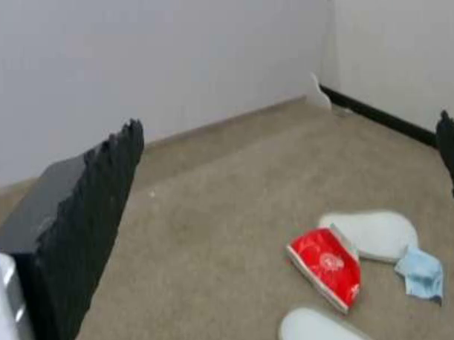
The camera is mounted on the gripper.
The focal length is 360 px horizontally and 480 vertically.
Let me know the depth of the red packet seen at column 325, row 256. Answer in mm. Along the camera's viewing axis, the red packet seen at column 325, row 256 is 756 millimetres out.
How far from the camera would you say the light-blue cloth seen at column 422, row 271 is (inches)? The light-blue cloth seen at column 422, row 271 lies at roughly 31.1 inches from the camera.
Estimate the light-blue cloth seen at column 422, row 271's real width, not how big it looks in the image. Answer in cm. From the image, the width of the light-blue cloth seen at column 422, row 271 is estimated at 9.7 centimetres.
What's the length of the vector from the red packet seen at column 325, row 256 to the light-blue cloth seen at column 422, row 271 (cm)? The actual distance between the red packet seen at column 325, row 256 and the light-blue cloth seen at column 422, row 271 is close to 22.3 centimetres.
